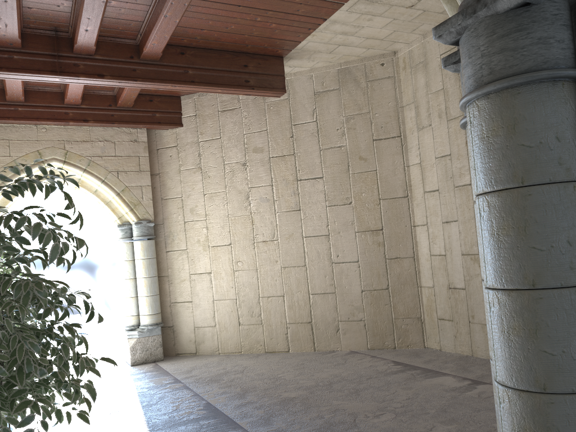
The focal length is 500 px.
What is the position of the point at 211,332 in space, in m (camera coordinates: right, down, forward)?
(-0.97, 1.18, 6.30)

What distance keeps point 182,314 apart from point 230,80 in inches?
118

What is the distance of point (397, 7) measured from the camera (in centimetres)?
458

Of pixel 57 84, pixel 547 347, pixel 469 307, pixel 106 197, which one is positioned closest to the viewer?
pixel 547 347

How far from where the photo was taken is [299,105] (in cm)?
595

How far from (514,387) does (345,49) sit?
16.1 feet

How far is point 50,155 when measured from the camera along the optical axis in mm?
5817

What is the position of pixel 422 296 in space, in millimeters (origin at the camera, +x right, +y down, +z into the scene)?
(1494, 637, 5524)

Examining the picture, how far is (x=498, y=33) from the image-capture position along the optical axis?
1141 mm

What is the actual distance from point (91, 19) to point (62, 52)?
0.71 m

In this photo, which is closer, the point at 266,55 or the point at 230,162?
the point at 266,55

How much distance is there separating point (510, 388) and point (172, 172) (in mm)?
5799

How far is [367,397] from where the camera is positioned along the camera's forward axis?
3924mm

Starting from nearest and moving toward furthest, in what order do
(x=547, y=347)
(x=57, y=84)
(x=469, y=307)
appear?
1. (x=547, y=347)
2. (x=469, y=307)
3. (x=57, y=84)

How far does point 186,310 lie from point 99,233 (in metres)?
2.35

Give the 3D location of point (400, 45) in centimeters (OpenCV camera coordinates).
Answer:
(123, -212, 545)

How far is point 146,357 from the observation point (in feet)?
20.1

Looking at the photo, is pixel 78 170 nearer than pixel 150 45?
No

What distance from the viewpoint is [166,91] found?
6212 millimetres

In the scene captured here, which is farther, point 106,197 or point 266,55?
point 106,197

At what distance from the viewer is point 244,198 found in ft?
20.2

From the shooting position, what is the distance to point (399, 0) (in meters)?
4.44

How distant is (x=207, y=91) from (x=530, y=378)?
4.64 metres
